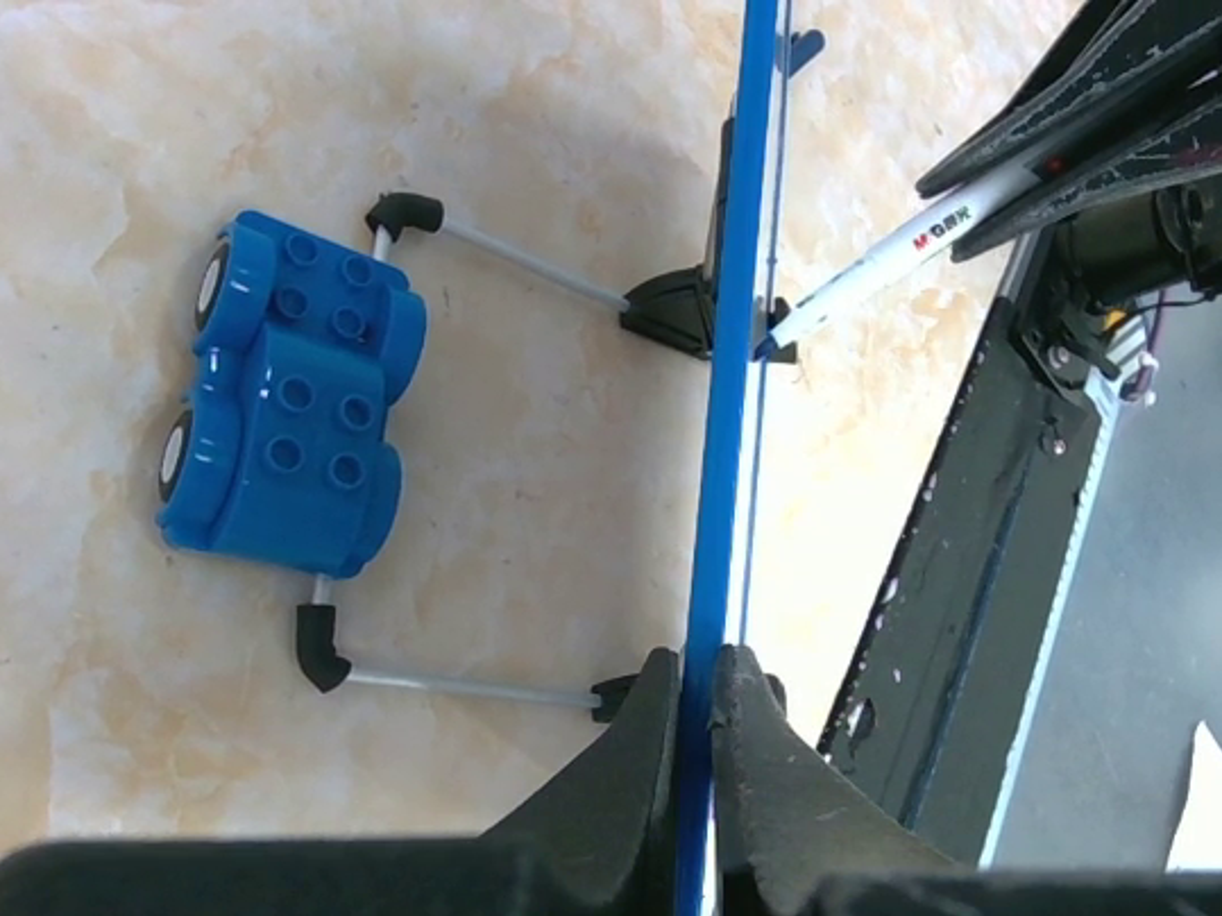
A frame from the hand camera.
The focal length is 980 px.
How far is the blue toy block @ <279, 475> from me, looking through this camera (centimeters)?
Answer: Around 24.1 cm.
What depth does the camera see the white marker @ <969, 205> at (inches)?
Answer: Looks like 8.9 in.
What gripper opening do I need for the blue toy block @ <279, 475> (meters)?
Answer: It's about 0.048 m across.
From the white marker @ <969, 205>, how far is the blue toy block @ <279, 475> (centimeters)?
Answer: Roughly 17.8 cm.
